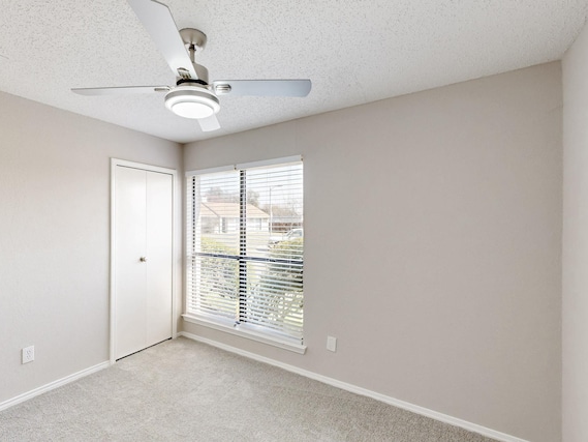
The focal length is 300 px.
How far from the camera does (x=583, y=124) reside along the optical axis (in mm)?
1579

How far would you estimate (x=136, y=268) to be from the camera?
126 inches

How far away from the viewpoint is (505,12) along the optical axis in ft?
4.85

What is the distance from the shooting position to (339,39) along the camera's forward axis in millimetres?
1653

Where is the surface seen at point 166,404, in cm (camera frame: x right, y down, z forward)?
(-100, 144, 230)

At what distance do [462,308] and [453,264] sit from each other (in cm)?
31

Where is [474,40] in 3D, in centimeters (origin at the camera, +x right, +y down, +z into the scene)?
(100, -100, 169)

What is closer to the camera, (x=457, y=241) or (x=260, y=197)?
(x=457, y=241)

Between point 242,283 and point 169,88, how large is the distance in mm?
2311

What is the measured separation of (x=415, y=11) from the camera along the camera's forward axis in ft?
4.76

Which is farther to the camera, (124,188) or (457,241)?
(124,188)

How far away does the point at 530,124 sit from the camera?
6.34 ft

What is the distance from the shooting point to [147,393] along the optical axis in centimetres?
243

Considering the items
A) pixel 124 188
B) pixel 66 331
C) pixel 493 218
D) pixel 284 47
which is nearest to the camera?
pixel 284 47

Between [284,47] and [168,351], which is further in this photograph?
[168,351]

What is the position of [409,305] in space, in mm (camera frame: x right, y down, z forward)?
(885, 652, 2321)

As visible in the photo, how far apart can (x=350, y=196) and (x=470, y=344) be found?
1.38 metres

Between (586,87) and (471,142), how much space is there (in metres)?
0.62

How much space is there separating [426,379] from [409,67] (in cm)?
221

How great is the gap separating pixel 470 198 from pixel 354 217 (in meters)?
0.85

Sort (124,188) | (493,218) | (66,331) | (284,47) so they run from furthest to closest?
(124,188) → (66,331) → (493,218) → (284,47)

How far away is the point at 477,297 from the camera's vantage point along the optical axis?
2093 mm

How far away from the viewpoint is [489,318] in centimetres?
206
